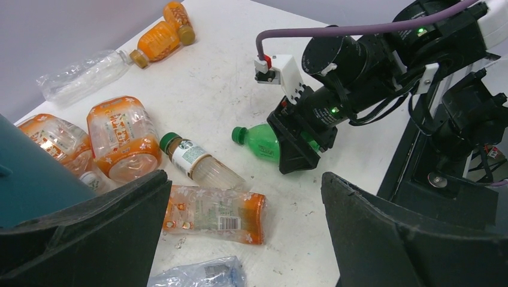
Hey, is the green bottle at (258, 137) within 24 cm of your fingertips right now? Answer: No
